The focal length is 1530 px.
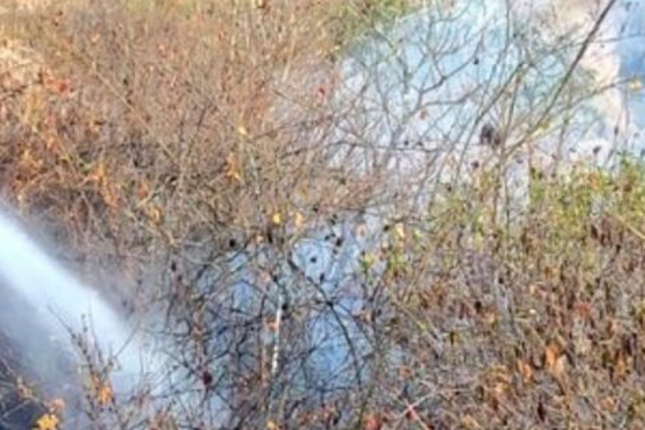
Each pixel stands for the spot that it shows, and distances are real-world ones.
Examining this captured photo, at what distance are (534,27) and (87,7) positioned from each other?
13.0 feet

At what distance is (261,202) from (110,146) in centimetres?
219

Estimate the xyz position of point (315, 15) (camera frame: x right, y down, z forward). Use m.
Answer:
(-0.04, -0.99, 7.62)

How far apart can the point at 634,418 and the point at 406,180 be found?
2.84 meters

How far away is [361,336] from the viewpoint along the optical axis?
521 centimetres

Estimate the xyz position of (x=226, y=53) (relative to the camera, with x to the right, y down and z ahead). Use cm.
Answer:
(-46, -77, 726)

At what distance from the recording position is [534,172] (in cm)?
563

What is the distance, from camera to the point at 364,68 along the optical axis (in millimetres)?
7323

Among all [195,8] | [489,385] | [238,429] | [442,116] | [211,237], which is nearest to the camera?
[489,385]

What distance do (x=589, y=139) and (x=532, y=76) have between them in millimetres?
4218

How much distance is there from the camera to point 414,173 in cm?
653

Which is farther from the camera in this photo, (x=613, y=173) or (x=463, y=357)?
(x=613, y=173)

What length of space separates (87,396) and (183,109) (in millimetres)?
2183

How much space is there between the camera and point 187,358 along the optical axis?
5.34m

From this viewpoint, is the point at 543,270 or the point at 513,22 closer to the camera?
the point at 543,270

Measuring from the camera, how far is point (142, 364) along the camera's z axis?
204 inches

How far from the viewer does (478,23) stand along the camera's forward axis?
32.0 feet

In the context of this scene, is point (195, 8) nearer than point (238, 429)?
No

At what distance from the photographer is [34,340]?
19.9 ft

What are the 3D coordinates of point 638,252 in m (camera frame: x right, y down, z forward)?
(0.95, 0.11, 4.66)

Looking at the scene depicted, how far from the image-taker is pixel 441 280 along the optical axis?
195 inches

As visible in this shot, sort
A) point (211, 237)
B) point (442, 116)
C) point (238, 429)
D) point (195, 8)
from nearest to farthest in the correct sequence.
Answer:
point (238, 429)
point (211, 237)
point (442, 116)
point (195, 8)

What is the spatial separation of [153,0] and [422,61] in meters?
3.04
